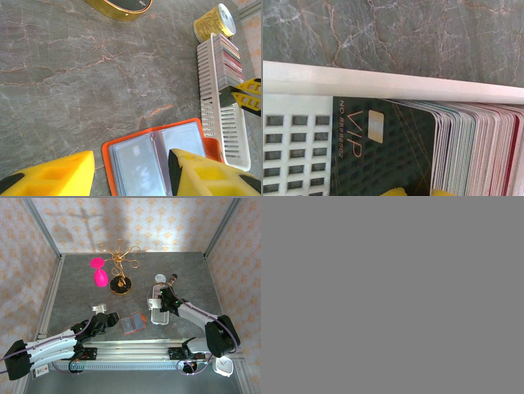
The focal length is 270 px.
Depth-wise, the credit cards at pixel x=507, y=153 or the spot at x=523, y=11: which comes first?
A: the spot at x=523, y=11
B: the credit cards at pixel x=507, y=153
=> B
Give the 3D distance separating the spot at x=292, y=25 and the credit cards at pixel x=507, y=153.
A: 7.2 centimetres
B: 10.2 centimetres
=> B
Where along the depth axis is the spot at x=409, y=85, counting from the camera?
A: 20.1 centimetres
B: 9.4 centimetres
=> B
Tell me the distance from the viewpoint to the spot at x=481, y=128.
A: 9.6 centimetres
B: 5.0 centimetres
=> A
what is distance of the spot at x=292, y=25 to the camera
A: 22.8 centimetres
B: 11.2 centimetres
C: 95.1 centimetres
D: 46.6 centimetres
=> B
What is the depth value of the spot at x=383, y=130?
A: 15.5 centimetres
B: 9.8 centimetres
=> B
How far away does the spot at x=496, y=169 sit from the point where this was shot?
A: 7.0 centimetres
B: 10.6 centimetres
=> B
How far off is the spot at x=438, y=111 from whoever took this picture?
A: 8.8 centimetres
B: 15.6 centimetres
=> A
